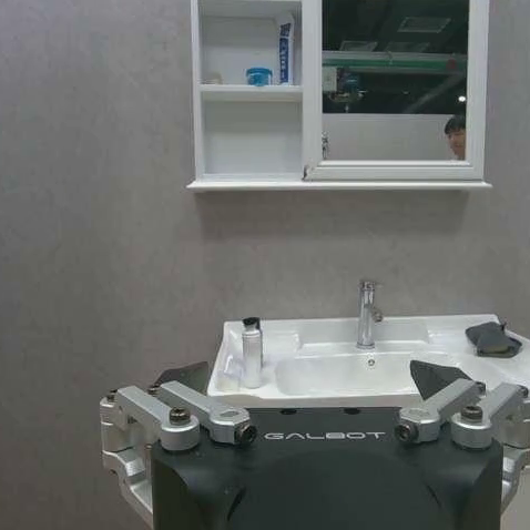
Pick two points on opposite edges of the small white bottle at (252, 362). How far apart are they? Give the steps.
True size ≈ 13.5 cm
Endpoints: (252, 317), (252, 388)
Size in the image = 388 − 317 = 71 px
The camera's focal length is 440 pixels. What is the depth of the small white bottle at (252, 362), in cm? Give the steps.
Depth = focal length × true size / size in the image = 440 × 13.5 / 71 = 83.7 cm
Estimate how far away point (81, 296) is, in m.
1.034
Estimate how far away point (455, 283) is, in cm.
112.4
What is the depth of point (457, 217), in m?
1.105
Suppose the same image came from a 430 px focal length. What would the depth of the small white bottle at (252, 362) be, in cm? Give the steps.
Depth = focal length × true size / size in the image = 430 × 13.5 / 71 = 81.8 cm
